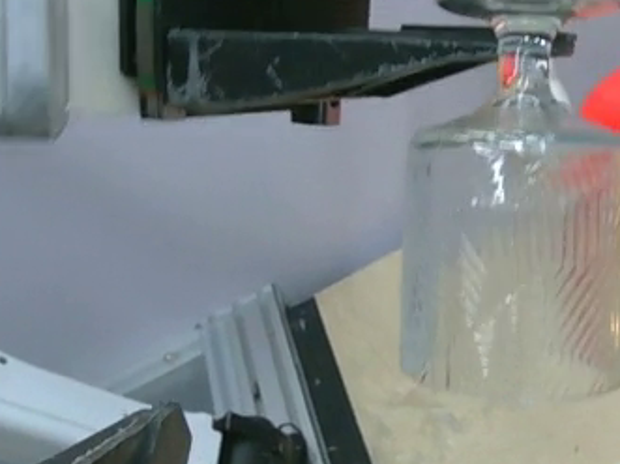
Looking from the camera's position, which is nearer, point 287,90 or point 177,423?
point 177,423

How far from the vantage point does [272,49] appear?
0.232 m

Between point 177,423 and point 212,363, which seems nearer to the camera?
point 177,423

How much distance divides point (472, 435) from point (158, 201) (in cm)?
36.7

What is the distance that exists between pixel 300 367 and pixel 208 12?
61.2cm

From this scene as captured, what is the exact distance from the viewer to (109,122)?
743mm

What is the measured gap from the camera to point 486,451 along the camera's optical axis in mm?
651

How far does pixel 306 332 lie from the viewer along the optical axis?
84.1 centimetres

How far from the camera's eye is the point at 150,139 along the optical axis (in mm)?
760

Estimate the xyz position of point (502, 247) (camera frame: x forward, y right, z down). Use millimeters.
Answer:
(207, 50, 4)

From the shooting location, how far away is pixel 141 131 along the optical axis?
2.473 feet

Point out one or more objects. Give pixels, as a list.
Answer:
- clear ribbed wine glass (521, 264)

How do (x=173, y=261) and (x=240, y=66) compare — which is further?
(x=173, y=261)

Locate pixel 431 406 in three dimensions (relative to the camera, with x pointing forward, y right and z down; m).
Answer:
(0.703, 0.107, 0.153)

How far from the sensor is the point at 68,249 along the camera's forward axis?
0.815m

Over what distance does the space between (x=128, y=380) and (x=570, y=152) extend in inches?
30.19

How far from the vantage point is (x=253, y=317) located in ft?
2.878

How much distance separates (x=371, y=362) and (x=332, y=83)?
1.830 feet
